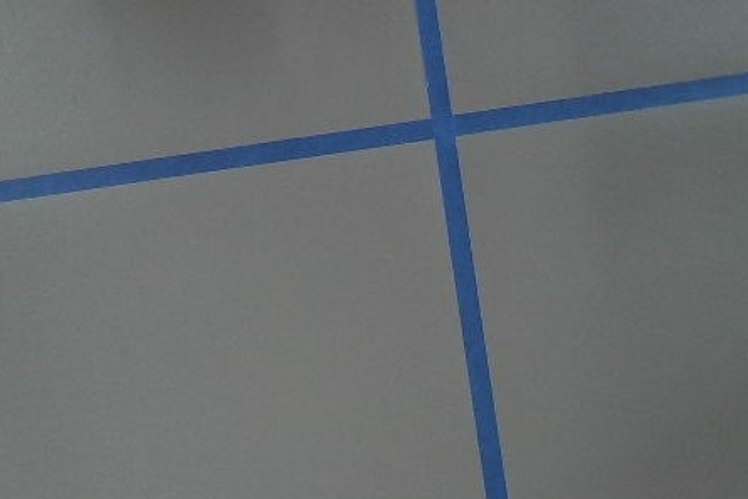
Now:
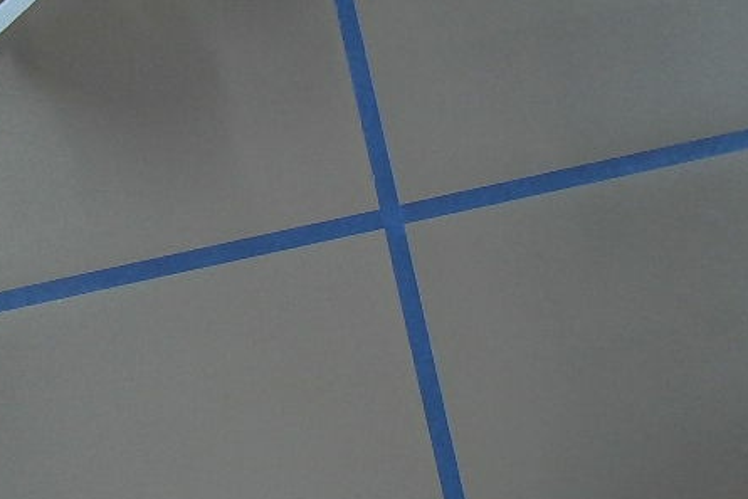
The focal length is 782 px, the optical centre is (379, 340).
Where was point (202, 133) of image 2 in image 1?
[248, 22]
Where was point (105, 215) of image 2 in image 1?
[139, 104]
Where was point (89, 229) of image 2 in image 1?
[122, 117]
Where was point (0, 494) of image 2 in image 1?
[16, 389]
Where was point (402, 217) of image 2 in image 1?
[454, 128]
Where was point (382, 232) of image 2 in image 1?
[432, 143]
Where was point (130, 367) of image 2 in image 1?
[158, 266]
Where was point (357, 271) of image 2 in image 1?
[402, 182]
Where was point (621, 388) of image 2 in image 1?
[668, 326]
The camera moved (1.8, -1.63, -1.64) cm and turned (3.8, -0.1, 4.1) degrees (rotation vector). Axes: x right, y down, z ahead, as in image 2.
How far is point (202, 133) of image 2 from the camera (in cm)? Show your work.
Same point in image 1: (248, 22)
Lens distortion: small
With the camera's turn undone = (248, 22) rotated by (-3.8, 0.1, -4.1) degrees = (232, 91)
Parallax in y = 91 - 133 = -42 px
Pixels from centre = 91 - 340 = -249 px
Depth = (focal length * move down - pixels from centre * move ahead) / parallax = (782 * (-1.63) - (-249) * (-1.64)) / (-42) = (-1274.66 - 408.36) / (-42) = -1683.02 / (-42) = 40.1 cm
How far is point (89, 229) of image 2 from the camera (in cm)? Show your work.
Same point in image 1: (122, 117)
Lens distortion: small
With the camera's turn undone = (122, 117) rotated by (-3.8, 0.1, -4.1) degrees = (114, 191)
Parallax in y = 191 - 229 = -38 px
Pixels from centre = 191 - 340 = -149 px
Depth = (focal length * move down - pixels from centre * move ahead) / parallax = (782 * (-1.63) - (-149) * (-1.64)) / (-38) = (-1274.66 - 244.36) / (-38) = -1519.02 / (-38) = 40.0 cm
